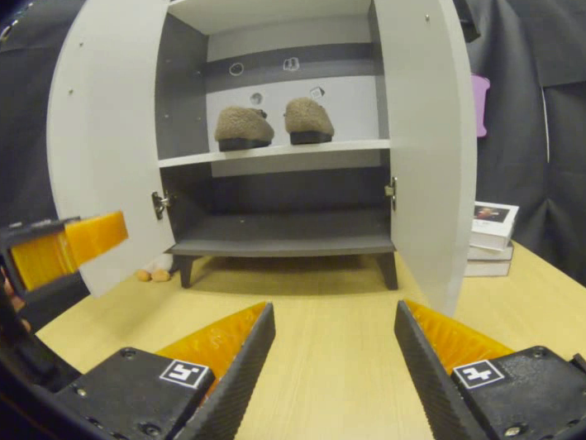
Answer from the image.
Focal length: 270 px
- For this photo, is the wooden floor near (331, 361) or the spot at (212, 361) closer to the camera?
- The spot at (212, 361).
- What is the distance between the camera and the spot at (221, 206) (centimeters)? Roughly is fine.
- 78cm.
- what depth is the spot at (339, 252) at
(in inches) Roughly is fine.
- 18in.
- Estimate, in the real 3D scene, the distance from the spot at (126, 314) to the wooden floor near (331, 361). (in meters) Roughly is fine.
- 0.47m.
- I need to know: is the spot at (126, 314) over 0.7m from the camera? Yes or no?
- No.
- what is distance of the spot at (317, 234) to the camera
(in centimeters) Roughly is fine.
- 53cm.
